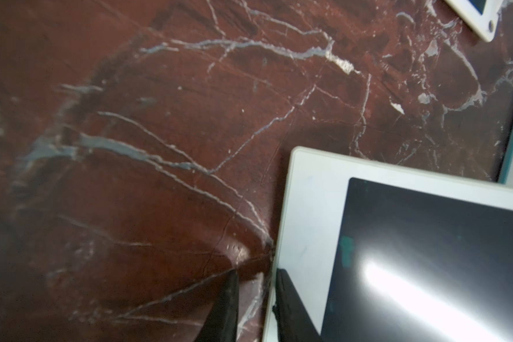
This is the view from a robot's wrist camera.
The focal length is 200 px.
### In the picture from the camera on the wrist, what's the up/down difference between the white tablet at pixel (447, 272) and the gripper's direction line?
up: 1.3 centimetres

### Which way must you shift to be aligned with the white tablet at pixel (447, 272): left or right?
right

